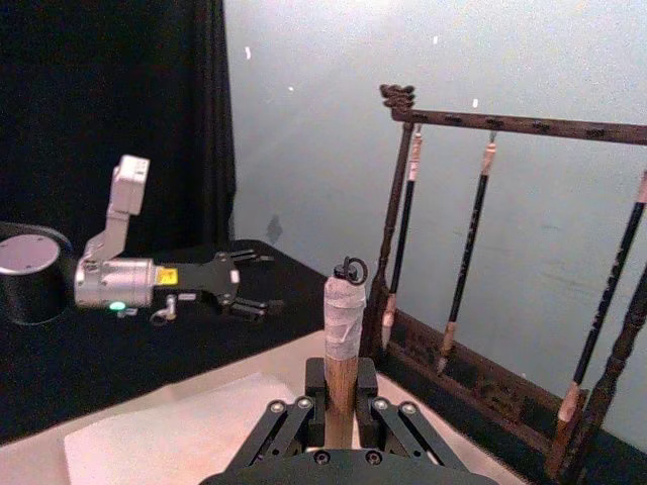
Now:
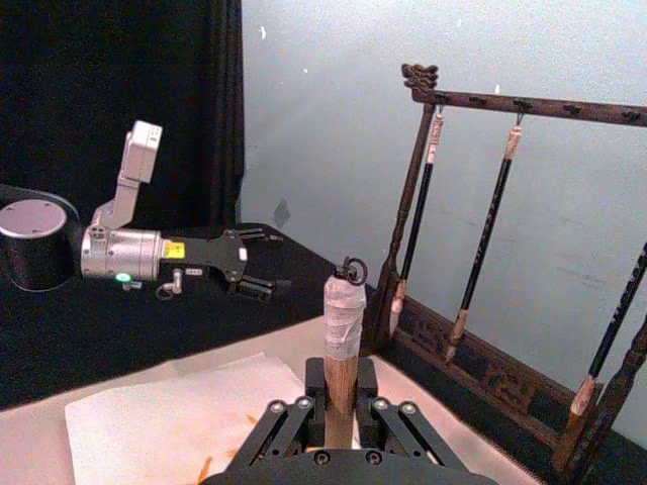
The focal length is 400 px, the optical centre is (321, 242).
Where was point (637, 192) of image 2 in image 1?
[612, 200]
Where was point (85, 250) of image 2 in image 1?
[78, 281]
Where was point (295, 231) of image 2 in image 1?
[288, 247]
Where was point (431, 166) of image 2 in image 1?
[413, 183]
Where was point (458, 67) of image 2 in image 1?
[436, 85]
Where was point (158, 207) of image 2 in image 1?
[150, 229]
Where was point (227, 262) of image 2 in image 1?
[220, 285]
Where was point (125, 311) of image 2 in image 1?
[121, 337]
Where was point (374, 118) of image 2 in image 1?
[359, 135]
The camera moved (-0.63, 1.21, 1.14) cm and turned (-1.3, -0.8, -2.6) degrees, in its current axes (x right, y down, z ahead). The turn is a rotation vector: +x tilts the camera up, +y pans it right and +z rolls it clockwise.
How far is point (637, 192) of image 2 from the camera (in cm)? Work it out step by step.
Same point in image 1: (612, 200)
Lens distortion: small
Corrected for the turn = (612, 200) rotated by (1.3, 0.8, 2.6) degrees = (623, 204)
Disparity in x = 623 - 637 = -14 px
Pixels from centre = 623 - 321 = 302 px
Depth = (focal length · move right - pixels from centre · move ahead) / disparity = (400 · (-0.63) - 302 · 1.14) / (-14) = (-252 - 344.28) / (-14) = -596.28 / (-14) = 42.6 cm
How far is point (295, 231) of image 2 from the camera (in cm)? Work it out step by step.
Same point in image 1: (288, 247)
Lens distortion: small
Corrected for the turn = (288, 247) rotated by (1.3, 0.8, 2.6) degrees = (294, 237)
Disparity in y = 237 - 231 = 6 px, too small to triangulate
Depth by eye ≈ 94.0 cm
